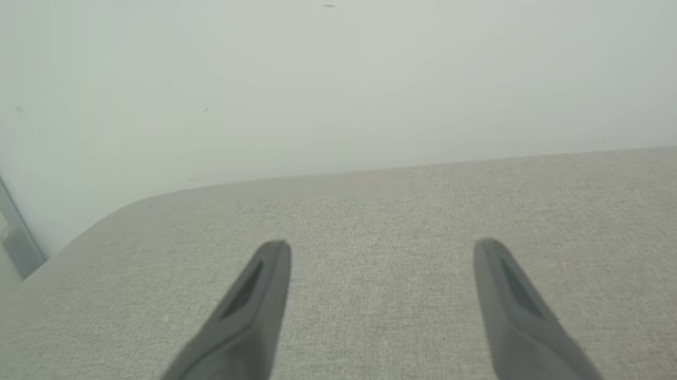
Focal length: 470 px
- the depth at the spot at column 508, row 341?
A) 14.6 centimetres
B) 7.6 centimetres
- B
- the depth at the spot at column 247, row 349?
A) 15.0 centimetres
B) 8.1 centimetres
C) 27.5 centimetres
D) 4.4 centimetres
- B
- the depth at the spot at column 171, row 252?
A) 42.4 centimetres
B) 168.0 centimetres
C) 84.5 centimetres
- A
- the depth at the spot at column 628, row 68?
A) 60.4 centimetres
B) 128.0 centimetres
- A
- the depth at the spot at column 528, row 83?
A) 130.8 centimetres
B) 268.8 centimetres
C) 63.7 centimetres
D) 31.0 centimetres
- C
